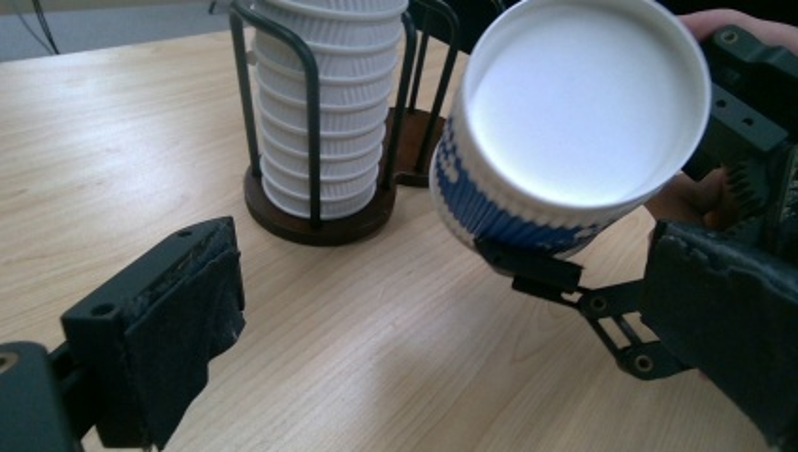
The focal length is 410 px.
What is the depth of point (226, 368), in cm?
19.8
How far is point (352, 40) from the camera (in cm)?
19.0
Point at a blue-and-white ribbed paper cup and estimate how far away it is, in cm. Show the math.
Position in the image: (580, 113)
Edges: (451, 107), (697, 142)
Apparent span = √((697 − 451)² + (142 − 107)²) = 248 px
Actual span ≈ 6.4 cm
Distance = focal length × actual span / apparent span = 410 × 6.4 / 248 = 10.6 cm
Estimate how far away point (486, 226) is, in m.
0.141
